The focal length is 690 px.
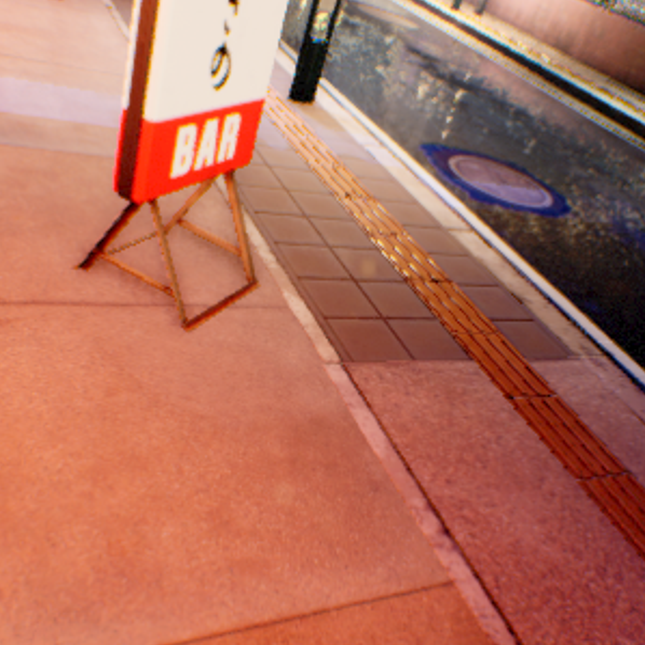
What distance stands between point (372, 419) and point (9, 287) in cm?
152

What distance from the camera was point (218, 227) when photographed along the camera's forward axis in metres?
3.70

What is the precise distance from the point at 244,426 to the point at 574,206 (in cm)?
529

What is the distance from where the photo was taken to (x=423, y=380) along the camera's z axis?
304 cm

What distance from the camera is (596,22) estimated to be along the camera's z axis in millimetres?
13946

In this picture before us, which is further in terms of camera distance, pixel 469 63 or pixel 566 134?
pixel 469 63

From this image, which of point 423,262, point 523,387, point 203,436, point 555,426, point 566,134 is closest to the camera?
point 203,436

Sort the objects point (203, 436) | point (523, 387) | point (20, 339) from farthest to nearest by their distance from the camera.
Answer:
point (523, 387), point (20, 339), point (203, 436)

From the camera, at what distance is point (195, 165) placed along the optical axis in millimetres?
2767

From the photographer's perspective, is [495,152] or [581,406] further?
[495,152]

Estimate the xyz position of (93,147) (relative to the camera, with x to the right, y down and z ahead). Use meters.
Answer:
(-1.32, -1.00, 4.08)

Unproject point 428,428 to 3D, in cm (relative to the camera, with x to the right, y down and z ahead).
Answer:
(43, 43, 276)

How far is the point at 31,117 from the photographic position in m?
4.18

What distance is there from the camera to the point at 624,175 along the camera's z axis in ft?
27.6

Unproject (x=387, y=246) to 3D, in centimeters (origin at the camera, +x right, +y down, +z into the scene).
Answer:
(39, -43, 411)

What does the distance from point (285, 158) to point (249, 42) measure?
2149 mm

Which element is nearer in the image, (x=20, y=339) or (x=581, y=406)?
(x=20, y=339)

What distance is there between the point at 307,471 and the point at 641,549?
4.22 ft

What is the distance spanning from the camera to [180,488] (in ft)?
7.01

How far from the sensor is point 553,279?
503cm

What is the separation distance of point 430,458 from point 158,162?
148 cm

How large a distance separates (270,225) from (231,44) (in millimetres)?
1380

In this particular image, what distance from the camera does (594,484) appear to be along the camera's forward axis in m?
2.76
